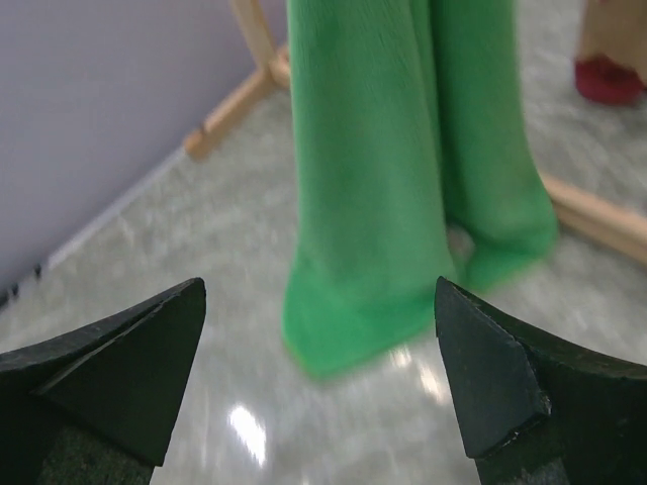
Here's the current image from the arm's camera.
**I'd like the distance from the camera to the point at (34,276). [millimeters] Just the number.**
419

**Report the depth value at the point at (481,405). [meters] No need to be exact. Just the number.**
0.10

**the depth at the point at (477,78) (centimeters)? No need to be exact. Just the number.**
21

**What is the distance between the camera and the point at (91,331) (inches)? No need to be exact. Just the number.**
4

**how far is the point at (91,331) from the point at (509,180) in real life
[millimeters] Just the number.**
258

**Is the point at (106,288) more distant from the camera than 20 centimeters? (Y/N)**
Y

